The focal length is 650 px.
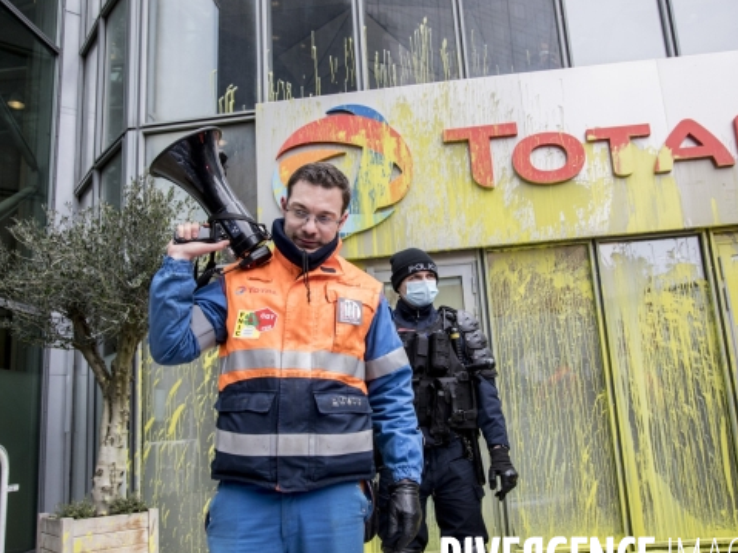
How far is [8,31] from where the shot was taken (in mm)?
7216

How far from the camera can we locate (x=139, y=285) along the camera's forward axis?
4.86 meters

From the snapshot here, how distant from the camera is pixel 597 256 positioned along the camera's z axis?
5.58 m

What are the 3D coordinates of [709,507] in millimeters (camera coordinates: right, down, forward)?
(2709, 1838, 5121)

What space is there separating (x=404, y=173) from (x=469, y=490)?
2.98 meters

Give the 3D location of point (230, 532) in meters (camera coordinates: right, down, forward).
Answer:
(-0.42, 0.78, 1.98)

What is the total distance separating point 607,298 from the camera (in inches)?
216

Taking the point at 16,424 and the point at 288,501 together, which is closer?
the point at 288,501

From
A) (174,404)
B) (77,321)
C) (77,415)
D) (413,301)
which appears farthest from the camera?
(77,415)

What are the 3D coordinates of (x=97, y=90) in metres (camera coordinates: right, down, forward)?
(-3.28, -2.26, 7.90)

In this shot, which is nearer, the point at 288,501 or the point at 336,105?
the point at 288,501

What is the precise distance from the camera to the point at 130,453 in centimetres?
577

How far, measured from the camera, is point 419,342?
12.9 ft

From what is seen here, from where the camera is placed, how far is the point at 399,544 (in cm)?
220

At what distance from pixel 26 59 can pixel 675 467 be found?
26.0ft

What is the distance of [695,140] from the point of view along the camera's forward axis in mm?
5541

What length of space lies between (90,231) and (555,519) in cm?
432

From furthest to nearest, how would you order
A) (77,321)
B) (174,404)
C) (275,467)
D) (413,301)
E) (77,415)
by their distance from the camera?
(77,415) → (174,404) → (77,321) → (413,301) → (275,467)

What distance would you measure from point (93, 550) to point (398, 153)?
3.94 m

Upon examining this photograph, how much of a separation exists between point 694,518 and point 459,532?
102 inches

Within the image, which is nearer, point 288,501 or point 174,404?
point 288,501

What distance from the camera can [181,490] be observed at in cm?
572

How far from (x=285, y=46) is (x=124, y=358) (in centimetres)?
350
